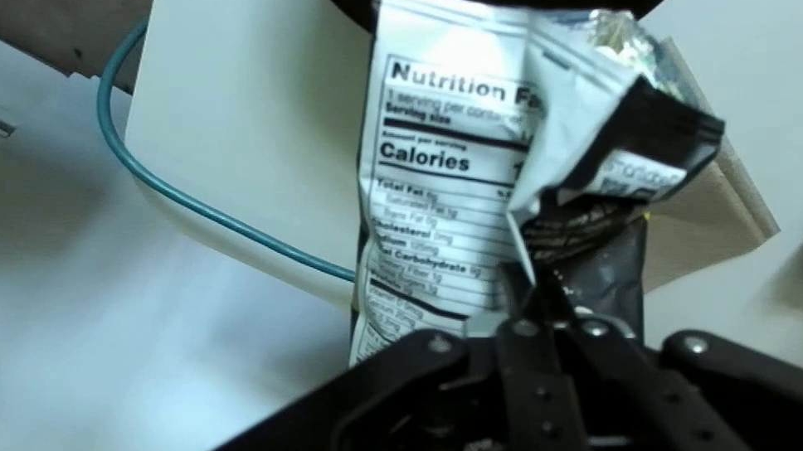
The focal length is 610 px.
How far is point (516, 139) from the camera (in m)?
0.15
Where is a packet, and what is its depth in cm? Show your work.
Pixel: (535, 133)
Opposite edges: (358, 171), (646, 205)
Size in pixels = √((646 - 358)² + (205 - 171)²) = 290 px
Real size ≈ 7.3 cm
Distance from the camera = focal length · real size / size in pixels = 610 · 7.3 / 290 = 15.4 cm
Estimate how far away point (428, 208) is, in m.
0.16
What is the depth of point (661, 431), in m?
0.09
